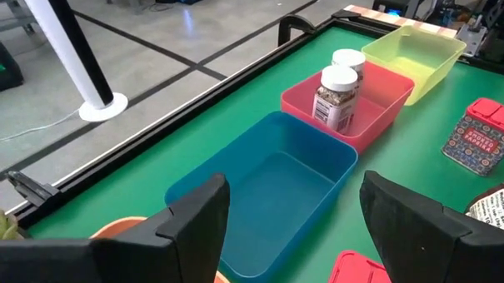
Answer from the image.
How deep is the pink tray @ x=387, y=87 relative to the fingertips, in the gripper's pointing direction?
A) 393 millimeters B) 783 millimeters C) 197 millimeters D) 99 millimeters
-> A
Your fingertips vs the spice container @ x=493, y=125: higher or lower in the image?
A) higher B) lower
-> B
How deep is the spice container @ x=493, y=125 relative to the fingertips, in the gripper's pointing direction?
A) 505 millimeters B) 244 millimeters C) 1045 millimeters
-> B
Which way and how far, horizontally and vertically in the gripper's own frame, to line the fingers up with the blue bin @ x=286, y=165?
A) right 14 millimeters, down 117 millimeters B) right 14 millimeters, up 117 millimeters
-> A
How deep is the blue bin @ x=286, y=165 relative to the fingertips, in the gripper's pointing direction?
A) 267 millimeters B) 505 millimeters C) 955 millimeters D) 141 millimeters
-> A
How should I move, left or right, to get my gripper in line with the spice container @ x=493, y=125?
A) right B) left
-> A
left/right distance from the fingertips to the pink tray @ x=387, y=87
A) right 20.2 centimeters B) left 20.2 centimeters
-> A
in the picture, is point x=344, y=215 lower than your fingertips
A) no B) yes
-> B
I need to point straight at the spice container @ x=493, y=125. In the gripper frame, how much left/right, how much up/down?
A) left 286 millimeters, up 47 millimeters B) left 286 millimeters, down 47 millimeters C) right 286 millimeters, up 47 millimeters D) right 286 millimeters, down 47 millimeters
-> D
